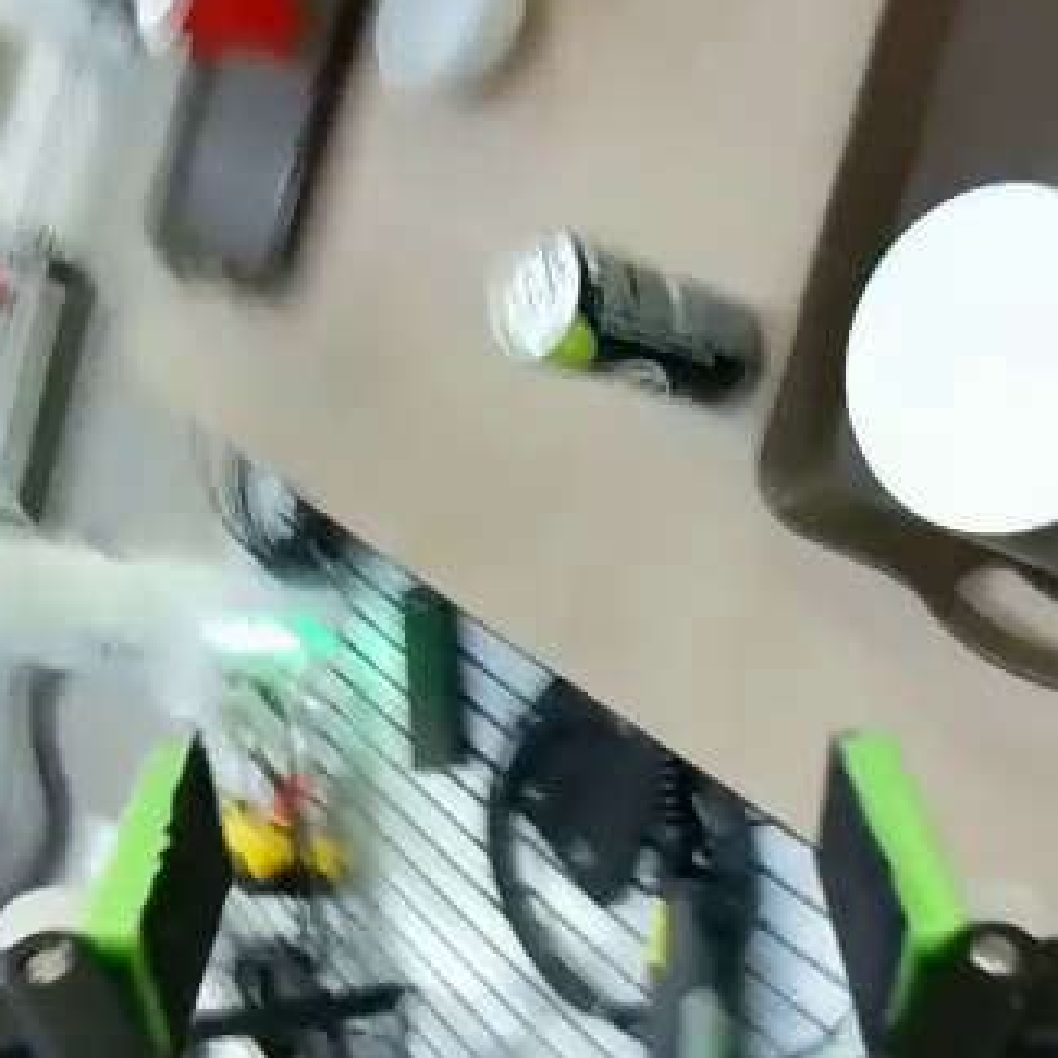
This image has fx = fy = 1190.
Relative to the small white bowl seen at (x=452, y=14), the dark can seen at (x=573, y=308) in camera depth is closer.
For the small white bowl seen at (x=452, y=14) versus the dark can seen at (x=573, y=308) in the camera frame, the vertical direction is up.
